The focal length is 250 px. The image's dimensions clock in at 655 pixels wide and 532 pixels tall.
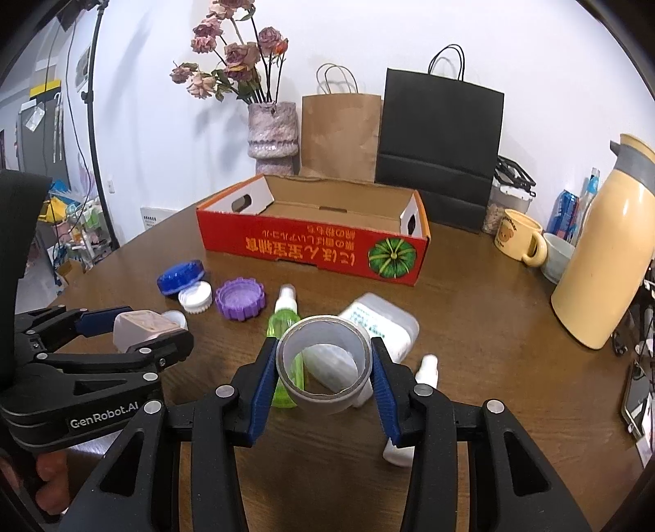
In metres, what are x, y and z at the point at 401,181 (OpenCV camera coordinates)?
(0.166, -0.204, 0.491)

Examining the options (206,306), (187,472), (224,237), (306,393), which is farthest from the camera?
(224,237)

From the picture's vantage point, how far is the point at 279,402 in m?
0.17

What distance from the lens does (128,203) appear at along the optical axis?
1.06 m

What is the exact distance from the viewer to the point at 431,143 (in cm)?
42.4

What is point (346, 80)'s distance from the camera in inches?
19.13

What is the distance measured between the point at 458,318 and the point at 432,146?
359mm

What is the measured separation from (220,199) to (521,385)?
488mm

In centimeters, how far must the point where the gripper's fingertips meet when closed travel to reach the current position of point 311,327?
1.5

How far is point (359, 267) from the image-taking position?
31.7cm

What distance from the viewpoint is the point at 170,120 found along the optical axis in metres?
0.70

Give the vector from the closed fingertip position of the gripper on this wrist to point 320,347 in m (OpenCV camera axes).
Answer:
(-0.004, 0.016, 0.055)

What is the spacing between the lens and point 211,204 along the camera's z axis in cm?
36.1

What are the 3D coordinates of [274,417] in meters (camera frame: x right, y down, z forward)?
(-0.039, 0.109, 0.171)

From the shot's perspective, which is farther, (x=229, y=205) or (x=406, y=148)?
(x=406, y=148)

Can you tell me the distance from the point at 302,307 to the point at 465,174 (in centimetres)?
42.5

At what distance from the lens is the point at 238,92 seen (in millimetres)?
474

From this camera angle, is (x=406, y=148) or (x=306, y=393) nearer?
(x=306, y=393)

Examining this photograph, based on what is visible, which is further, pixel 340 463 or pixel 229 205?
pixel 229 205

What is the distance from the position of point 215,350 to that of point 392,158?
477 mm

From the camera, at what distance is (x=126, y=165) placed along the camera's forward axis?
918mm

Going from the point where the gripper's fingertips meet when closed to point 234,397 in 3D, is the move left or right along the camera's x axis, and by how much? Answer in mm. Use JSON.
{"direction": "left", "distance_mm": 29}

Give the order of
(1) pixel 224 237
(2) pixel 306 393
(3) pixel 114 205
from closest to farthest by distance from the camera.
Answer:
(2) pixel 306 393
(1) pixel 224 237
(3) pixel 114 205

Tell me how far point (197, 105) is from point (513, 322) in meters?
1.03

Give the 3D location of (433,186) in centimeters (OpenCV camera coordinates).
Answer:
(23.1, -19.0, 46.9)

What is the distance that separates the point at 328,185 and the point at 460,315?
1.164 feet

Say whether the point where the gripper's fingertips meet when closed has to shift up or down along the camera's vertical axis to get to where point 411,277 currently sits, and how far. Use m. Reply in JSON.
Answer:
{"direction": "up", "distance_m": 0.037}
